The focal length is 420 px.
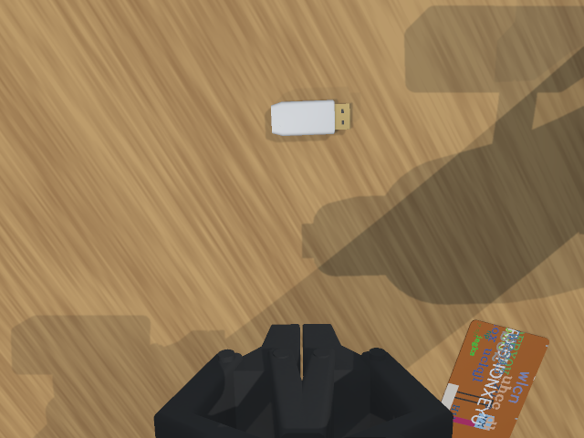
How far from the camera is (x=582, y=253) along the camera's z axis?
10.34 inches

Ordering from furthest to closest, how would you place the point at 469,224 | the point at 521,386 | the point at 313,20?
1. the point at 521,386
2. the point at 469,224
3. the point at 313,20

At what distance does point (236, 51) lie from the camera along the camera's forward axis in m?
0.24

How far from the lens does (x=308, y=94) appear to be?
0.24 metres

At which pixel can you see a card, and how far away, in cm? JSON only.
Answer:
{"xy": [492, 380], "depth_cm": 27.8}

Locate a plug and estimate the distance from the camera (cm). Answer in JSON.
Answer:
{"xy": [309, 118], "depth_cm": 23.5}

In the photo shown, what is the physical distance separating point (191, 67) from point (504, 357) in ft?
0.87

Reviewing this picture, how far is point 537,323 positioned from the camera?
271 mm

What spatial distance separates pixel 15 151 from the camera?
246 millimetres

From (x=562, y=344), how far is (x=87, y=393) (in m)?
0.31

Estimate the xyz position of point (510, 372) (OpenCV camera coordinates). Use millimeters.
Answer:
(143, 101, 277)

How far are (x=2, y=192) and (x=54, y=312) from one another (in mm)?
79

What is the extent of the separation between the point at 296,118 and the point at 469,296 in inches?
6.11

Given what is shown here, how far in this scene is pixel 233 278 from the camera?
0.861 feet

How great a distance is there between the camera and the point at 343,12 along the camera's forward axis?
0.23 m

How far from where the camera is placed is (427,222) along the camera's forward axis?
10.13 inches

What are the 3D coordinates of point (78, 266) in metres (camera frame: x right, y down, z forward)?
(-0.132, 0.029, 0.260)

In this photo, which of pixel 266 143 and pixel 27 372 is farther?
pixel 27 372
